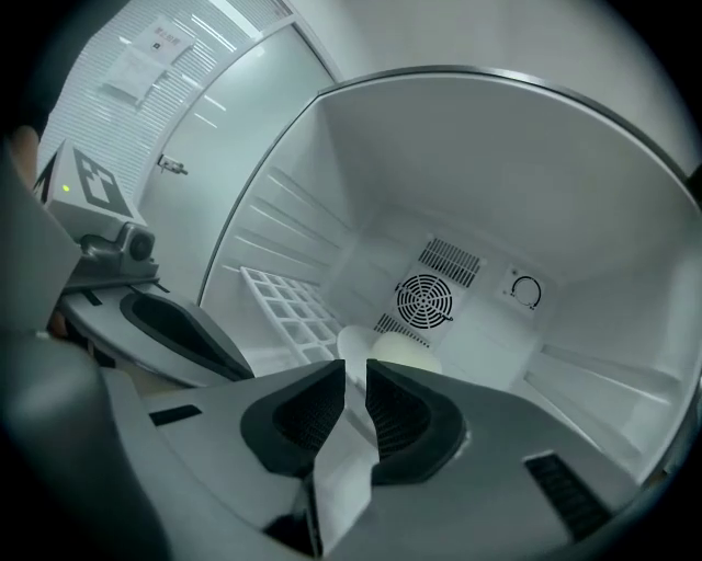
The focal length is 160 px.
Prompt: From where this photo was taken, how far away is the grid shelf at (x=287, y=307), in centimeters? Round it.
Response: Approx. 17 cm

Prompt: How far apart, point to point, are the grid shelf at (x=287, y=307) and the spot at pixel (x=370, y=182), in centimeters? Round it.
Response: Approx. 24 cm

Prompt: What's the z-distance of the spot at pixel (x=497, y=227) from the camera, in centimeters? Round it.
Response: Approx. 17 cm

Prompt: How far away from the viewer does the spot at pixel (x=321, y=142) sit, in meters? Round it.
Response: Approx. 0.18 m

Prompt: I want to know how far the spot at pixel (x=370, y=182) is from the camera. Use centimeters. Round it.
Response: Approx. 26 cm

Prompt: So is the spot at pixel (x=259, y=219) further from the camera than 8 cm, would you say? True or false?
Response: True

